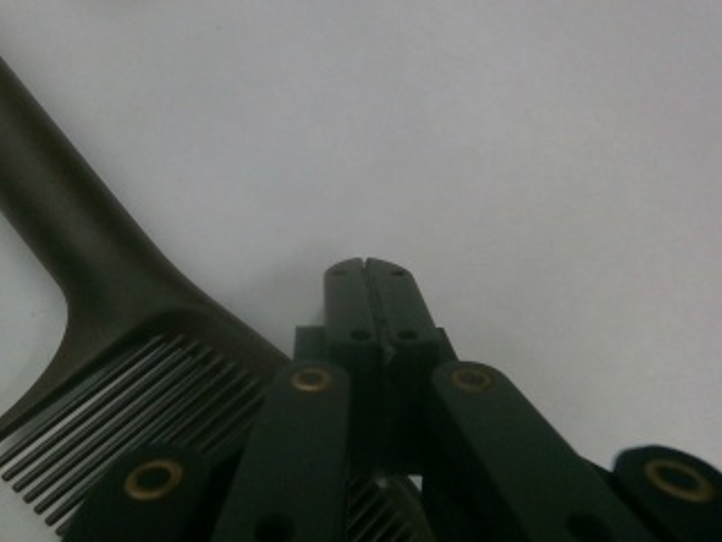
**So how far is point 172,360 from the dark comb at 66,215? Reply in plain English.**
Measured in 3D, the distance from point 172,360 to the dark comb at 66,215 is 0.030 metres.

**Out of the dark comb at 66,215 and point 617,405, which is closer in? Reply in plain English.**
In the comparison between the dark comb at 66,215 and point 617,405, the closer to the camera is the dark comb at 66,215.

**What's the straight distance from point 301,156 over to point 37,260? Reply in plain English.**
The direct distance between point 301,156 and point 37,260 works out to 0.066 metres.

